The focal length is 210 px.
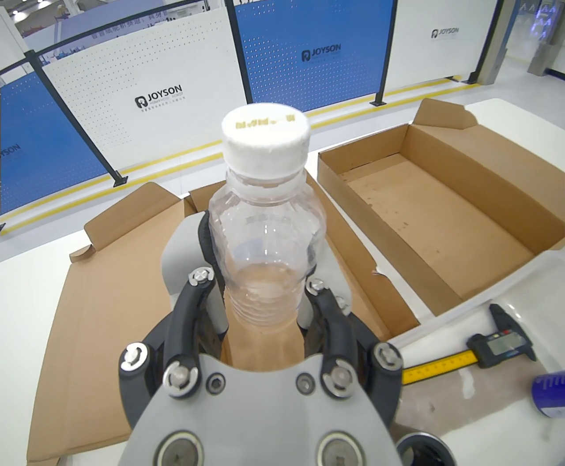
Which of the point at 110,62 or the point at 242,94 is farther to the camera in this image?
the point at 242,94

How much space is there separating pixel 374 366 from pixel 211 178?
6.490 ft

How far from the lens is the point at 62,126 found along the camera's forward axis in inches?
64.74

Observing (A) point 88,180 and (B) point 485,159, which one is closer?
(B) point 485,159

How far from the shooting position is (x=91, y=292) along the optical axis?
1.097 feet

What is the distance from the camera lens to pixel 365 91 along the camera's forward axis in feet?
7.44

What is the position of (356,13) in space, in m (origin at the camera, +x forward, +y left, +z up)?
(1.696, -0.781, 1.941)

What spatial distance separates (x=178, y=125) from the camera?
1.94 m

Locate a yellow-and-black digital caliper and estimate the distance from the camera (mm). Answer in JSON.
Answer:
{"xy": [464, 355], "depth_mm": 220}

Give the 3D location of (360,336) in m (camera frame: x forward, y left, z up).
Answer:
(0.079, -0.036, -0.039)

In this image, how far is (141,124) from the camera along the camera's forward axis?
1.83 meters

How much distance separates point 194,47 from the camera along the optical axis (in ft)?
5.15

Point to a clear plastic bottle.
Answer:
(264, 212)

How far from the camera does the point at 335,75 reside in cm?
204.2

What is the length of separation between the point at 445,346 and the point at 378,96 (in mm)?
2906

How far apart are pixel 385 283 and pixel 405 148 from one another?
13.98 inches

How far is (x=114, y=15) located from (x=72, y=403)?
2242 millimetres

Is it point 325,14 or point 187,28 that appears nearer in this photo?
point 187,28

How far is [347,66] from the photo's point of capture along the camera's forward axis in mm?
2009

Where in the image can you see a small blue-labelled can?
(549,392)
